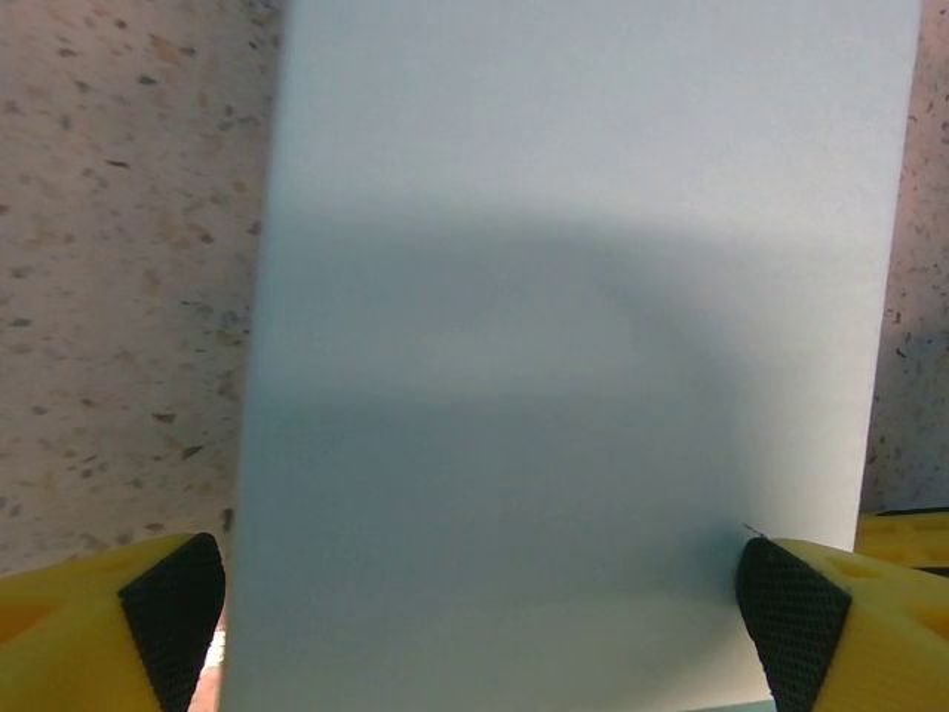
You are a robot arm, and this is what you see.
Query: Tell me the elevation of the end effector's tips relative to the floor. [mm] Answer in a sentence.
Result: The tool tip's height over the floor is 28mm.
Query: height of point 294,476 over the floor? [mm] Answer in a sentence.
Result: Relative to the floor, the height of point 294,476 is 37mm.
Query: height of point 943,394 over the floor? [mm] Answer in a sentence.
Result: Measured up from the floor, point 943,394 is at 0mm.
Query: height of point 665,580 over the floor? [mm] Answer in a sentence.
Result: Relative to the floor, the height of point 665,580 is 39mm.
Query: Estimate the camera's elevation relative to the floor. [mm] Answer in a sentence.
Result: The lens's height over the floor is 113mm.
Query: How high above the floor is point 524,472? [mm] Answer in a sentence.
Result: Measured up from the floor, point 524,472 is at 38mm.
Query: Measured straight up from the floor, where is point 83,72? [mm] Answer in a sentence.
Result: Measured up from the floor, point 83,72 is at 0mm.
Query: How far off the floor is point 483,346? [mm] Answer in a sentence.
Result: Measured up from the floor, point 483,346 is at 38mm.
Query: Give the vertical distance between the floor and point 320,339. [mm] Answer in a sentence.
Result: Relative to the floor, the height of point 320,339 is 36mm.
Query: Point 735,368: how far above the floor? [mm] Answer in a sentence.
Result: Relative to the floor, the height of point 735,368 is 41mm.
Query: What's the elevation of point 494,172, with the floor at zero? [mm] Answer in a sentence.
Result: Measured up from the floor, point 494,172 is at 38mm.
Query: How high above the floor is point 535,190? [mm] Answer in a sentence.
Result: Measured up from the floor, point 535,190 is at 39mm.
